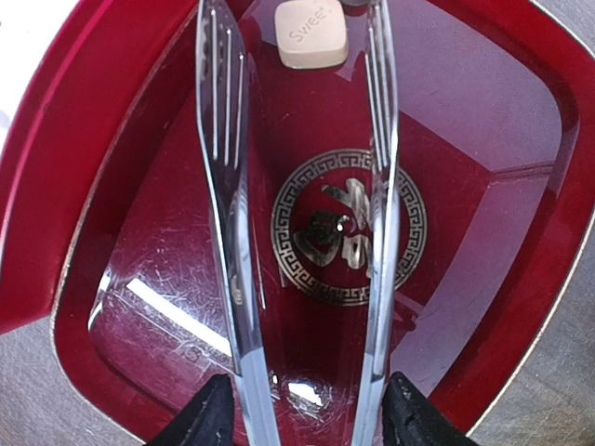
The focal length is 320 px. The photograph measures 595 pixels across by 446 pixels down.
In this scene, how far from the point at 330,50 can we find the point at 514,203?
9.2 centimetres

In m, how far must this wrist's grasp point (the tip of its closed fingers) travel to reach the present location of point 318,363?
0.020

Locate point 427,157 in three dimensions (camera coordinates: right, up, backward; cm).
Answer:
(4.5, 2.3, -10.7)

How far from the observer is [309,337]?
0.112m

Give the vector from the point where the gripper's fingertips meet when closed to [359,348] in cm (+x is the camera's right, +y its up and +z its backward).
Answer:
(2.0, 0.6, -1.9)

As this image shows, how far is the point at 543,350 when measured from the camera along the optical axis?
0.109 metres

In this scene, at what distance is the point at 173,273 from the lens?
0.369 ft

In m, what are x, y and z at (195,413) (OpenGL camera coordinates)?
(-0.027, -0.049, -0.067)

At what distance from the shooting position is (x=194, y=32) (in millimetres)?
95

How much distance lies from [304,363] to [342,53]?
0.115 meters

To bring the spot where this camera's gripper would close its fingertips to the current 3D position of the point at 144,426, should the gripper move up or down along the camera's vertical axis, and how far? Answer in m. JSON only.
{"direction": "down", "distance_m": 0.034}

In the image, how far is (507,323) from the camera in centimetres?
10.4

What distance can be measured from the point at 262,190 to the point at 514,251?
10.2 cm

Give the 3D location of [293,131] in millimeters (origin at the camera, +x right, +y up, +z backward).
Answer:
(-3, 32, -109)

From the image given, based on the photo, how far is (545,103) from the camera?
10.4 centimetres

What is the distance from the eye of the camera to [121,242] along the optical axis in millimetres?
113

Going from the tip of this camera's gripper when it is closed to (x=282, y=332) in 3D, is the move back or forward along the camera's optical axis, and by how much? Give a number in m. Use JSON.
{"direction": "forward", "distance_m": 0.020}

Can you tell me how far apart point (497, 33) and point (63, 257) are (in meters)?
0.199

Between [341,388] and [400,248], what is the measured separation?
0.197 feet

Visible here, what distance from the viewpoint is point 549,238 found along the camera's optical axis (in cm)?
10.2

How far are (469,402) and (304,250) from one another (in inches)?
3.60

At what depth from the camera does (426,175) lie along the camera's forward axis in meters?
0.108
